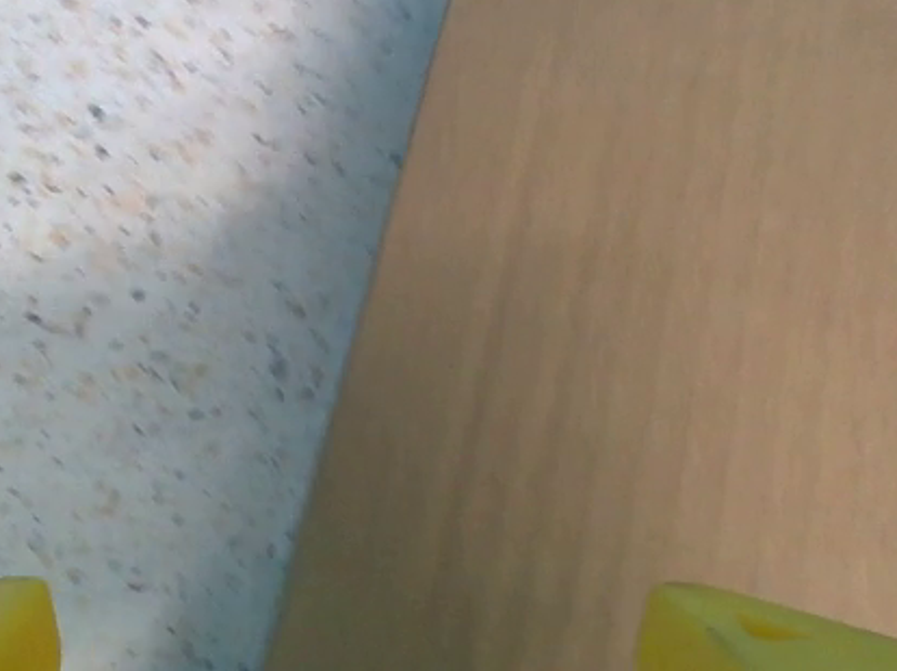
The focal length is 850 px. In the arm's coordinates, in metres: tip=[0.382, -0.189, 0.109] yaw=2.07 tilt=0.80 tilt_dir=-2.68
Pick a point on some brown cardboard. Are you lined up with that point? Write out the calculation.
Brown cardboard: pixel (692, 327)
Where the gripper would land if lowered vertically: (335, 618)
Offset right in the picture: about 0.063 m
Offset up in the picture: about 0.048 m
Picture right, in the arm's axes = (cos(yaw), sin(yaw)) = (cos(2.07), sin(2.07)) = (-0.479, 0.878)
Picture up, in the arm's axes = (-sin(yaw), cos(yaw)) = (-0.878, -0.479)
Move = offset right * picture right + offset up * picture up = 0.063 * (-0.479, 0.878) + 0.048 * (-0.878, -0.479) = (-0.072, 0.032) m
Target = tip + move = (0.382, -0.189) + (-0.072, 0.032) = (0.310, -0.157) m
Length of the move = sqrt((-0.072)^2 + 0.032^2) = 0.079 m
Lined up (within 0.02 m)? 0.079 >= 0.02, so no
